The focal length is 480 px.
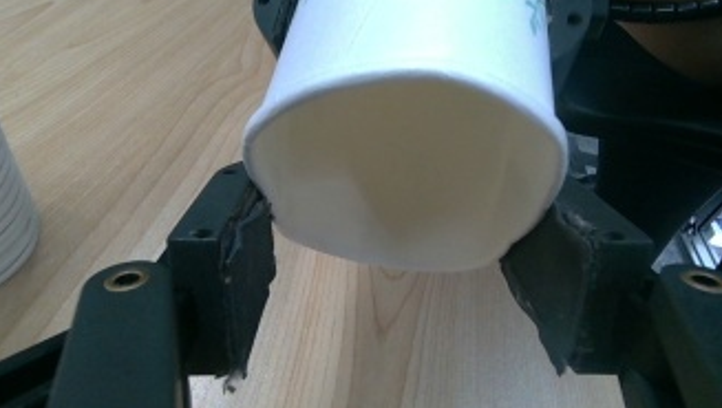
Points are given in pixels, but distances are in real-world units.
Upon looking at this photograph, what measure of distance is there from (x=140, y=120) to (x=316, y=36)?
0.225m

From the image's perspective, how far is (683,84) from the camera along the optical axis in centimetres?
35.2

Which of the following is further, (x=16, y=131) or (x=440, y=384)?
(x=16, y=131)

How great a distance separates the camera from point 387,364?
0.607ft

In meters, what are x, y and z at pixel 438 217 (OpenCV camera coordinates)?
(0.015, 0.003, 0.093)

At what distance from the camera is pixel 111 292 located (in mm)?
71

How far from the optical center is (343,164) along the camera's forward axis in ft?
0.278

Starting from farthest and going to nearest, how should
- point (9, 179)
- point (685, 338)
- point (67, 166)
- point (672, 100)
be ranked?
point (672, 100) > point (67, 166) > point (9, 179) > point (685, 338)

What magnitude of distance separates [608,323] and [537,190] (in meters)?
0.025

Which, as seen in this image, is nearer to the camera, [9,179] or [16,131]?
[9,179]

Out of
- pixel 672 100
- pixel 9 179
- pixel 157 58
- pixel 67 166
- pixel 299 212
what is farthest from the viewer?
pixel 672 100

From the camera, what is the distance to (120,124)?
26.3 cm

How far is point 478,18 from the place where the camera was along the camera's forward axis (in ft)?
0.241

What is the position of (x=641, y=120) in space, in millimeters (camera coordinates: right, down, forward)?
(195, -58, 333)

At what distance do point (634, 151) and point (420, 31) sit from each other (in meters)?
0.335

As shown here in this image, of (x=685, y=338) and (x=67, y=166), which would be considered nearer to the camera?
(x=685, y=338)

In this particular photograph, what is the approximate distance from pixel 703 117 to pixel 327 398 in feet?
1.057

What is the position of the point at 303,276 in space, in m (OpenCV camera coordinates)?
(-0.025, 0.032, 0.209)

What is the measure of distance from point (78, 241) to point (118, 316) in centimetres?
16.1

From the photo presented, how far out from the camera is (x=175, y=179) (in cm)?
23.9

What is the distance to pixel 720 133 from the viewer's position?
32.3 centimetres

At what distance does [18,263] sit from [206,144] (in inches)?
4.24

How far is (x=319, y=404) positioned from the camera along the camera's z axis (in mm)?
169
